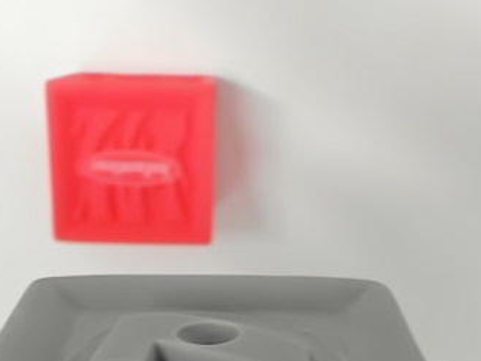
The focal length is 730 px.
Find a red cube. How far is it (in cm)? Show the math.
Pixel: (132, 137)
Endpoints: (51, 158), (213, 158)
Size in pixels = 213 - 51 = 162 px
Physical size ~ 5.4 cm
Distance = focal length * physical size / size in pixels = 730 * 5.4 / 162 = 24.3 cm
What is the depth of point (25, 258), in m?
0.304
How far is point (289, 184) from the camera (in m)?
0.295
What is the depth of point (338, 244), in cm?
30.1
